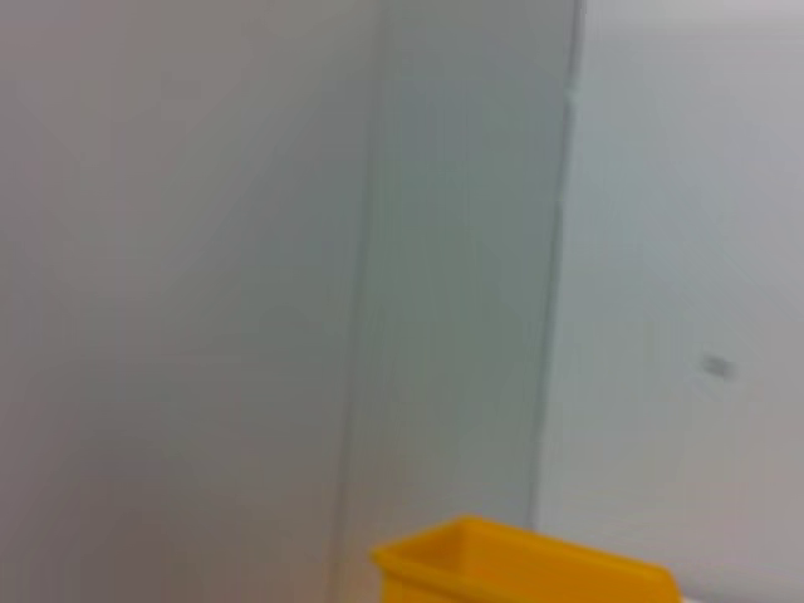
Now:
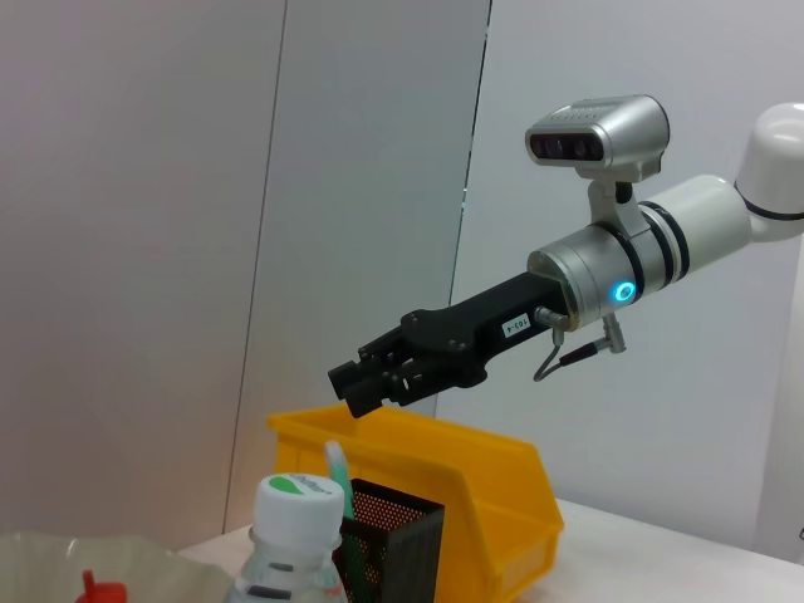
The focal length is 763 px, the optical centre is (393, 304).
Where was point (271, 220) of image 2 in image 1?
[365, 334]
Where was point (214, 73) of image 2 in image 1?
[303, 195]
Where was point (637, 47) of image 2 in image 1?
[735, 108]
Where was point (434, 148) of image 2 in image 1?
[521, 231]
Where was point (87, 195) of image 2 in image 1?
[182, 343]
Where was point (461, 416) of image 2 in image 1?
[567, 510]
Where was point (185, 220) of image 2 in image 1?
[279, 351]
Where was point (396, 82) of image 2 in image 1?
[481, 170]
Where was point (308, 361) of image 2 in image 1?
[407, 475]
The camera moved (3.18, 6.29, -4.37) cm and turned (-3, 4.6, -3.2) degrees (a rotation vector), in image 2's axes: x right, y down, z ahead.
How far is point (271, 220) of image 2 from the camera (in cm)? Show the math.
In image 1: (365, 334)
Lens distortion: small
With the camera's turn undone = (365, 334) rotated by (3, -4.6, 3.2) degrees = (303, 291)
Parallax in y = 291 - 220 = 71 px
Pixels from centre = 291 - 304 = -13 px
Depth = (focal length · move down - pixels from centre · move ahead) / parallax = (763 · 6.29 - (-13) · (-4.37)) / 71 = (4799.27 - 56.81) / 71 = 4742.46 / 71 = 66.8 cm
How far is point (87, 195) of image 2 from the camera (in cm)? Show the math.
In image 1: (182, 343)
Lens distortion: small
With the camera's turn undone = (182, 343) rotated by (3, -4.6, 3.2) degrees = (114, 290)
Parallax in y = 290 - 195 = 95 px
Pixels from centre = 290 - 304 = -14 px
Depth = (focal length · move down - pixels from centre · move ahead) / parallax = (763 · 6.29 - (-14) · (-4.37)) / 95 = (4799.27 - 61.18) / 95 = 4738.09 / 95 = 49.9 cm
